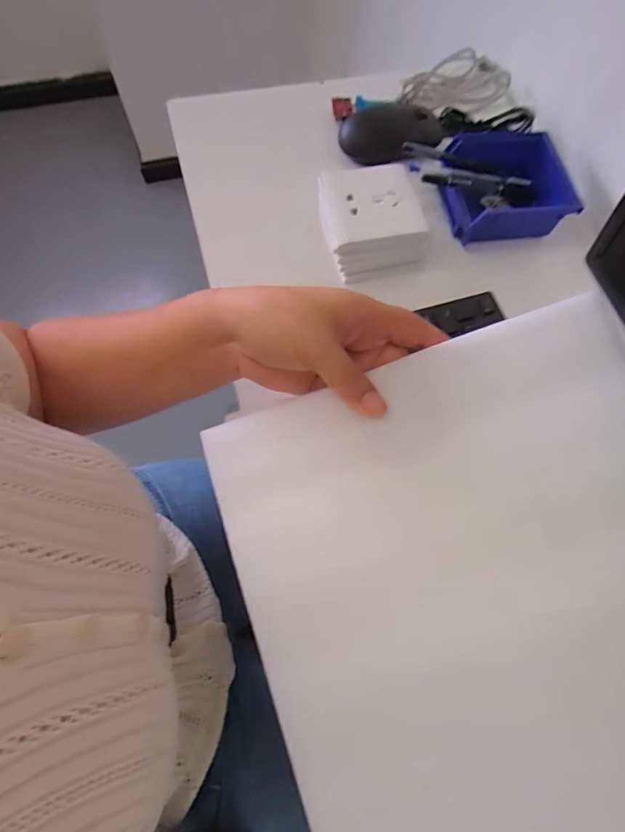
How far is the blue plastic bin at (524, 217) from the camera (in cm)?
47.7
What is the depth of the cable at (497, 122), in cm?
52.4
